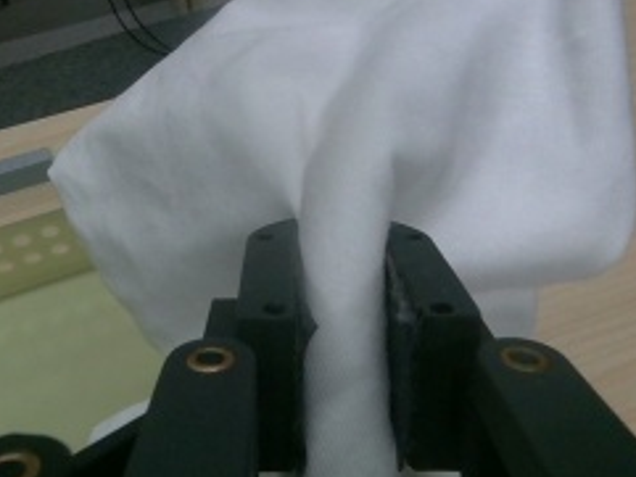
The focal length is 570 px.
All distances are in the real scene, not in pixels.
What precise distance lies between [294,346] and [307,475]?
0.062 feet

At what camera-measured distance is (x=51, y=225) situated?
29.3 centimetres

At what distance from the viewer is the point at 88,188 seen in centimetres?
15.8

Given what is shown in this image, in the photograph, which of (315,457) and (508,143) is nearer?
(315,457)

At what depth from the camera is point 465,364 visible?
0.077 meters

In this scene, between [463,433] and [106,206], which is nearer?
[463,433]

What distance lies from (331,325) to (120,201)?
9.2 centimetres

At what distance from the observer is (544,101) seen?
116mm

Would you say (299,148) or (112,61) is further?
(112,61)

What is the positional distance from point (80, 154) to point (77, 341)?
172mm

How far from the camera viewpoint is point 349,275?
0.089 m

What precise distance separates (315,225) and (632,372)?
27.7 centimetres

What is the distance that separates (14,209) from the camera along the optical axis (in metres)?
0.327

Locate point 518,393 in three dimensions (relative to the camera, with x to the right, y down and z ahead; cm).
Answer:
(2.2, 1.7, 6.6)

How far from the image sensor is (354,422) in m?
0.082

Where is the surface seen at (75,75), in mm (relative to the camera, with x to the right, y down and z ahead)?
(-612, -412, 1397)

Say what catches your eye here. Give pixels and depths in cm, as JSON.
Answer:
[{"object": "cloth", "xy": [405, 114], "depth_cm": 10.5}]

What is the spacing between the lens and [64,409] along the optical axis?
278 mm
